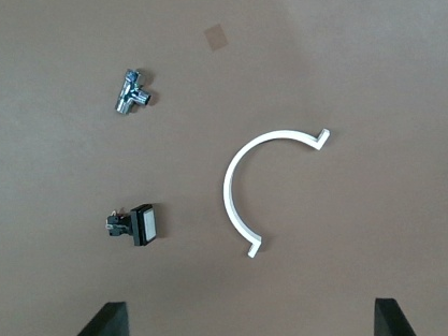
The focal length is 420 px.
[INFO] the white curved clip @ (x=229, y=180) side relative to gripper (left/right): Left
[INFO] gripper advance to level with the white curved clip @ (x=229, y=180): 39 centimeters
